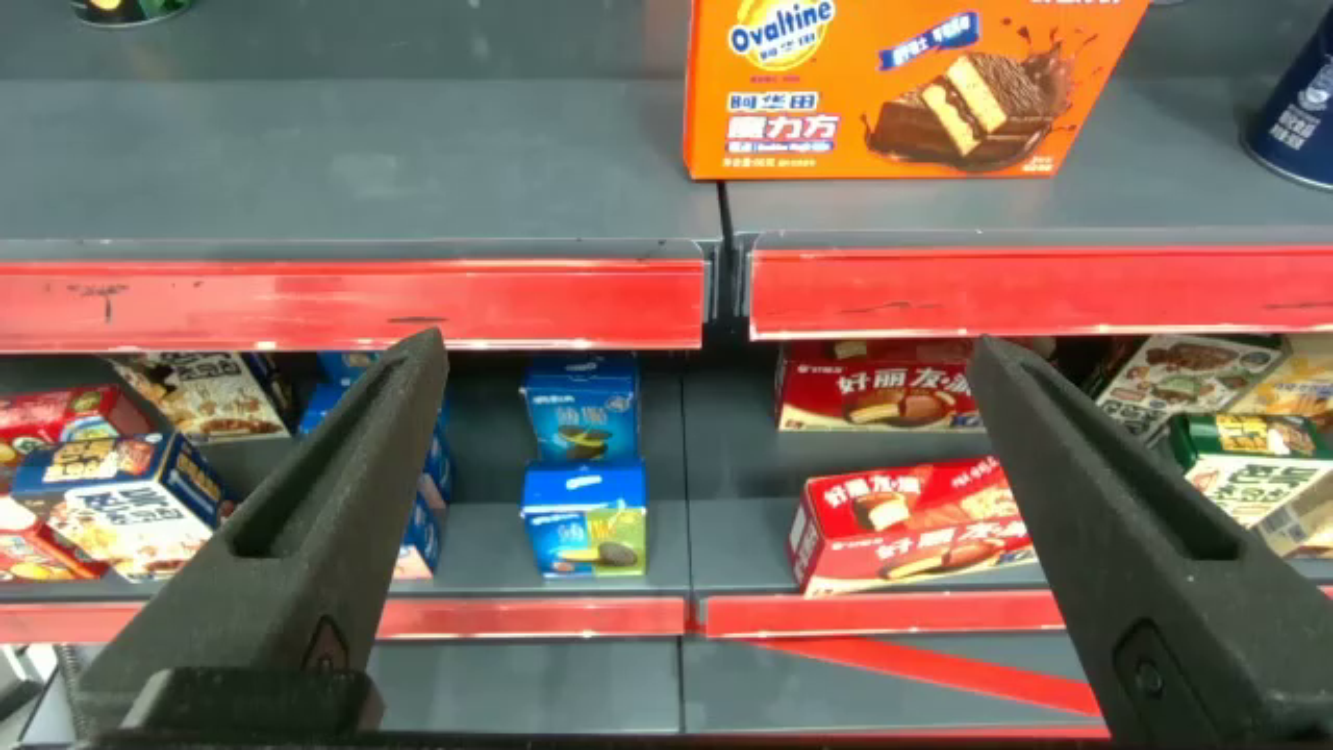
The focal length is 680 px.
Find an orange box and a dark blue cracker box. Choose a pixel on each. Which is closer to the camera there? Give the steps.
Orange box: at (840, 86), depth ≈ 24.7 cm
Dark blue cracker box: at (580, 386), depth ≈ 52.8 cm
Compare the depths: 24.7 < 52.8
Answer: orange box
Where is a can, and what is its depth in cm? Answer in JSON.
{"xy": [1288, 138], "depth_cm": 27.3}
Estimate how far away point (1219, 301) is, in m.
0.262
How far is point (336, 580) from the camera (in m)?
0.079
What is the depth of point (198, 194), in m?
0.280
